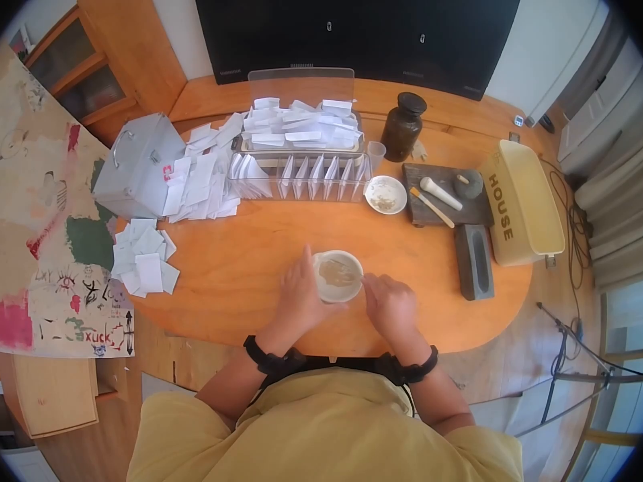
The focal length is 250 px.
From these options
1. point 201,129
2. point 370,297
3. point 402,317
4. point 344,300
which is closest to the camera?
point 402,317

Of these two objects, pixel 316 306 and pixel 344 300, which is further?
pixel 344 300

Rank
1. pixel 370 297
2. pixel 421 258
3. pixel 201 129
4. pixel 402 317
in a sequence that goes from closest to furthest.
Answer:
pixel 402 317
pixel 370 297
pixel 421 258
pixel 201 129

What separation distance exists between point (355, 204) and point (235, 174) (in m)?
0.259

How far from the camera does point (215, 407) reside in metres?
0.283

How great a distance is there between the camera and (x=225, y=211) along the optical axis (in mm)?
516

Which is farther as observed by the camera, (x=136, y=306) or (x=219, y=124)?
(x=219, y=124)

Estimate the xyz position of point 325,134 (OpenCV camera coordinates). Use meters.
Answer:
(0.009, -0.213, 0.462)

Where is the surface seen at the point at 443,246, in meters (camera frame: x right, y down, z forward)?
(0.272, 0.011, 0.505)

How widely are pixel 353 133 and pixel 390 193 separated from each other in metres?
0.160

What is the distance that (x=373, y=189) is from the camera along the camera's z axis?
21.24 inches

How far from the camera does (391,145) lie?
0.535m

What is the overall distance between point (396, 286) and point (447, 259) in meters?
0.221

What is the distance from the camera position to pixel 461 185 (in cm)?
48.0

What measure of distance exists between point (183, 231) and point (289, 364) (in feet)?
1.240

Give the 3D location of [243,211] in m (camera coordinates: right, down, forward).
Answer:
(-0.173, -0.067, 0.528)

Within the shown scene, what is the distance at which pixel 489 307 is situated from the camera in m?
0.468

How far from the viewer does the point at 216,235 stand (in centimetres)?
50.9

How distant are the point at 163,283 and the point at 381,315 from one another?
45.9 centimetres

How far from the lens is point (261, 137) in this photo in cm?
44.9

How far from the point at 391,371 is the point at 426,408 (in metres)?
0.096

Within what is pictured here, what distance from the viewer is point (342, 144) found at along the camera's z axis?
49.4cm

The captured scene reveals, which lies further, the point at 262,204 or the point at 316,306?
the point at 262,204
